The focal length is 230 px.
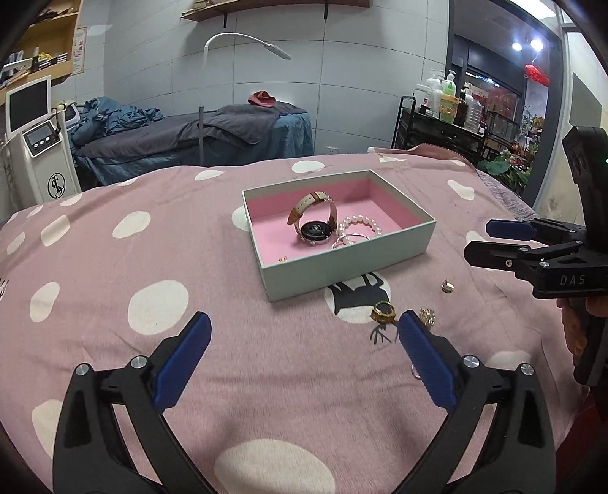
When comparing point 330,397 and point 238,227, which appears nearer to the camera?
point 330,397

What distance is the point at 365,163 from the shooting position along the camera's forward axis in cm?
47.7

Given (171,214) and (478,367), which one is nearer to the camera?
(478,367)

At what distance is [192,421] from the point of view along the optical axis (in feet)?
0.37

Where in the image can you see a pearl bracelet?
(361, 224)

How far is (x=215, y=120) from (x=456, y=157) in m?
0.83

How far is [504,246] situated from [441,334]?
0.10 metres

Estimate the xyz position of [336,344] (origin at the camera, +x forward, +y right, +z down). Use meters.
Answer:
(0.180, 0.027, 0.082)

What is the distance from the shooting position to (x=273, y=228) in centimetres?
30.6

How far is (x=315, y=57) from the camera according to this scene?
104.5cm

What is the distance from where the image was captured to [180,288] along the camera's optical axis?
0.685ft

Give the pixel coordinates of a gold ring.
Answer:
[383,312]

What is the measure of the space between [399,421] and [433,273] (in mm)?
169

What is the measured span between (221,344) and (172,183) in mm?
355

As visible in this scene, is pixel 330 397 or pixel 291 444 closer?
pixel 291 444

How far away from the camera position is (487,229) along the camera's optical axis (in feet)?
0.61

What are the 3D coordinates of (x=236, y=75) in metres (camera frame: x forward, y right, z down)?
(1.198, -0.441, -1.118)

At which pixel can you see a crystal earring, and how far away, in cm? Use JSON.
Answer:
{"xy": [428, 315], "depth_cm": 18.5}

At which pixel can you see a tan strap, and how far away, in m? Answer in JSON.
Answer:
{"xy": [306, 203], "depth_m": 0.256}

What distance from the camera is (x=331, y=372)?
0.16 meters

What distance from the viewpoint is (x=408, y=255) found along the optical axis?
0.25m
